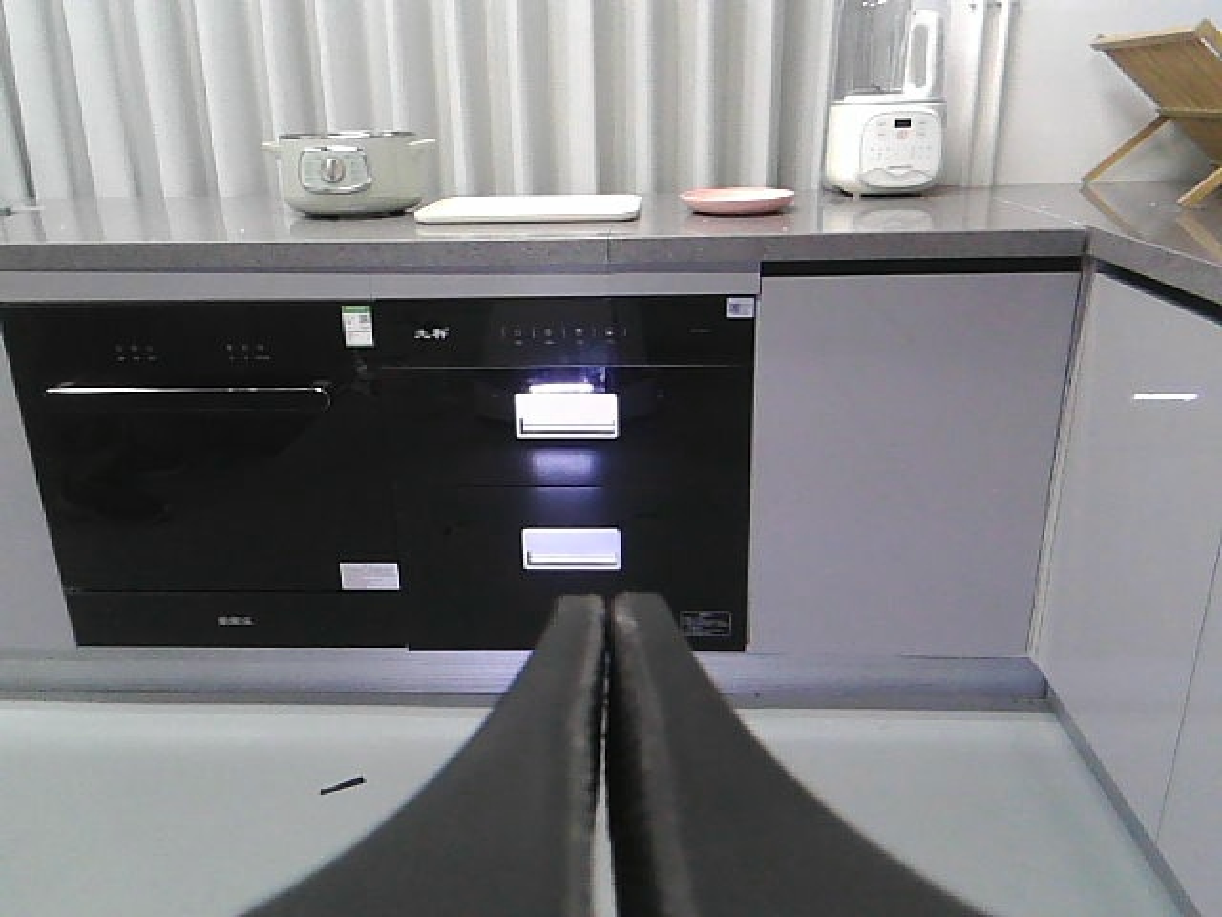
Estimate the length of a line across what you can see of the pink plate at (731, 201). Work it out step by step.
Actual size ≈ 17.7 cm
Endpoints: (684, 201), (791, 201)
Apparent size = 791 − 684 = 107 px
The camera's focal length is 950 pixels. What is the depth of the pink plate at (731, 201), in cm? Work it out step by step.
Distance = focal length × actual size ÷ apparent size = 950 × 17.7 ÷ 107 = 157.1 cm
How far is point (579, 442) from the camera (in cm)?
151.8
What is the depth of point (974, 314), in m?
1.406
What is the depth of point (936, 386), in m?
1.449
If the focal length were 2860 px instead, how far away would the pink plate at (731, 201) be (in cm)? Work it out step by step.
Distance = focal length × actual size ÷ apparent size = 2860 × 17.7 ÷ 107 = 473.1 cm
